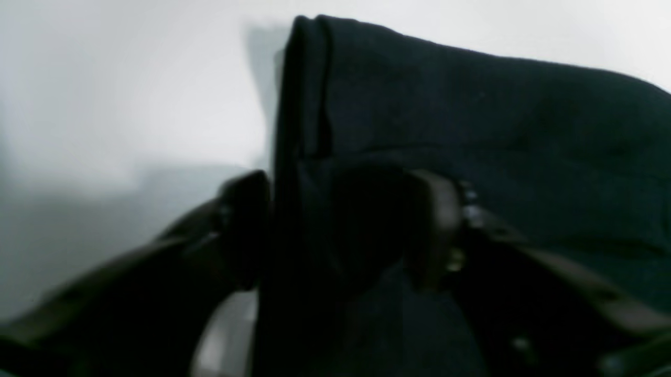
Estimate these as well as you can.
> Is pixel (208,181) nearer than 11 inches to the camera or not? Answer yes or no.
yes
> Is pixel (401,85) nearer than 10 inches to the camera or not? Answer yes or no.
yes
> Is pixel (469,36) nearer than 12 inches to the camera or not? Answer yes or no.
yes
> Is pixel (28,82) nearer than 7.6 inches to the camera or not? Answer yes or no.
yes
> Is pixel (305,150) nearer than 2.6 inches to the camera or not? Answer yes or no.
no
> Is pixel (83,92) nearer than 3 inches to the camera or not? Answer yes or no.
no
